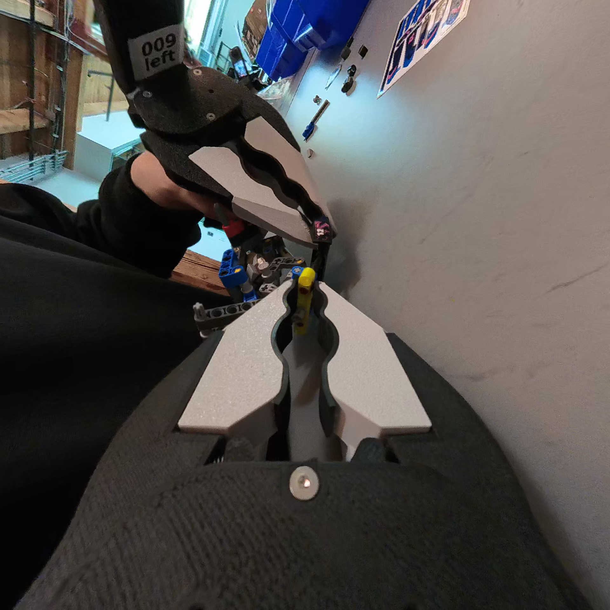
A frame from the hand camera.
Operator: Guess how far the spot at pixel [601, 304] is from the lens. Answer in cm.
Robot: 7.3
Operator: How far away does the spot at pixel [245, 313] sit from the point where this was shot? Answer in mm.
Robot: 103
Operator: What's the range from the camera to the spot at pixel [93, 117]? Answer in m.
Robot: 4.771
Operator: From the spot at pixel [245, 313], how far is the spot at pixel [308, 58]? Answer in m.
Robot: 0.765
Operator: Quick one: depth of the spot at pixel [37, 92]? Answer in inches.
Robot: 142.6
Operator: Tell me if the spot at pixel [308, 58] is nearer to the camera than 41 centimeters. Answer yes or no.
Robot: No
